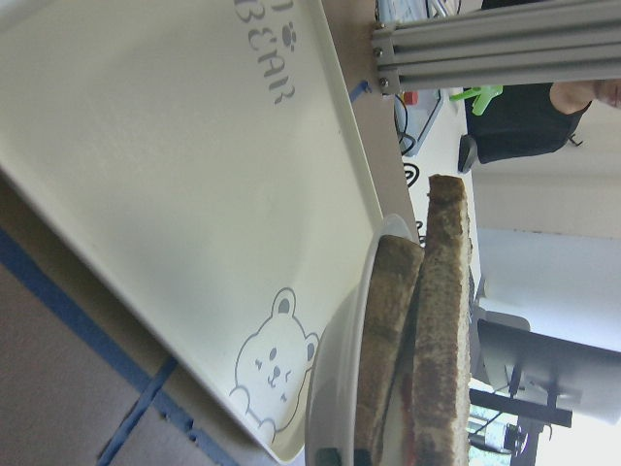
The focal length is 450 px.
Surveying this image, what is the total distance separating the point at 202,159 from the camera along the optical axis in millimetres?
278

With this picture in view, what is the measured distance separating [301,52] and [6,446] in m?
0.314

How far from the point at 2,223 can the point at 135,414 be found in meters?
0.129

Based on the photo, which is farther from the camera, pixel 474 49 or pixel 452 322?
pixel 474 49

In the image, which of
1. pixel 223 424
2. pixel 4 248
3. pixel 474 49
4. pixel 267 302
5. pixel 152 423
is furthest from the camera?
pixel 474 49

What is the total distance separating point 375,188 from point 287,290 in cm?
19.2

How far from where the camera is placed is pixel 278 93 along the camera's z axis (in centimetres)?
33.9

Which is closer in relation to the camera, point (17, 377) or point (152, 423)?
point (17, 377)

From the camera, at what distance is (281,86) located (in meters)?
0.341

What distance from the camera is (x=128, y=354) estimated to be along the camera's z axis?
246 mm

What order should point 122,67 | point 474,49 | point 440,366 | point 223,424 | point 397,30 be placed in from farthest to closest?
point 397,30, point 474,49, point 223,424, point 122,67, point 440,366

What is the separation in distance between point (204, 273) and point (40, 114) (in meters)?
0.131

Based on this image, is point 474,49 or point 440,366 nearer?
point 440,366

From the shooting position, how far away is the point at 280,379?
379mm

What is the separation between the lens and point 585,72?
0.391m

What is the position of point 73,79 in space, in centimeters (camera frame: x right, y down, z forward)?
(-10.7, -7.1, 20.3)

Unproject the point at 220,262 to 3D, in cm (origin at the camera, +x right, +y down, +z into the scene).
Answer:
(-6.0, 1.8, 30.0)

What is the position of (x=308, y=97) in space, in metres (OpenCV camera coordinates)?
(-0.002, -0.114, 0.373)

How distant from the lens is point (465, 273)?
166 mm

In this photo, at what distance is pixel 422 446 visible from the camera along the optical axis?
0.138 metres

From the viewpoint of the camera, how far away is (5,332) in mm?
191

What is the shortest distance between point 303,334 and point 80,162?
25.1cm

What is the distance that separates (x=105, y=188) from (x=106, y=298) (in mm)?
56
